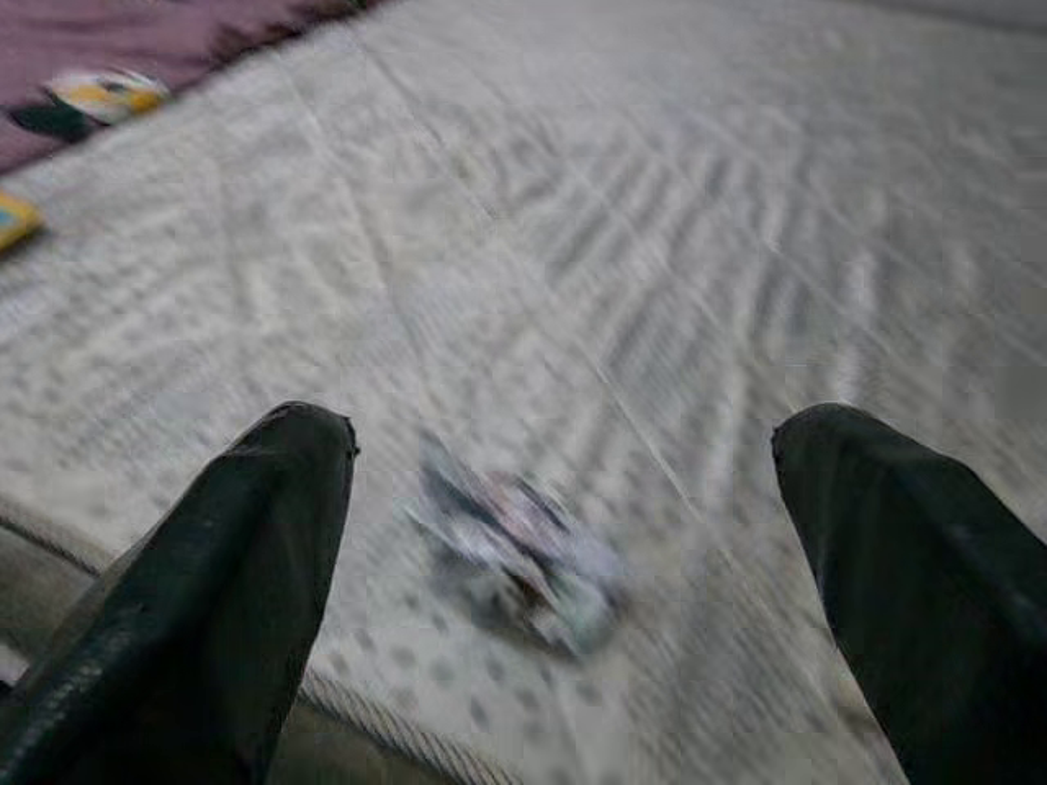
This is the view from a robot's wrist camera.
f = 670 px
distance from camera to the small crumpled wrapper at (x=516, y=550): 10.7 in
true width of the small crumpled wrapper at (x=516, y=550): 2.4 in
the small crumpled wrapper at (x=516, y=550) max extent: 4.1 in
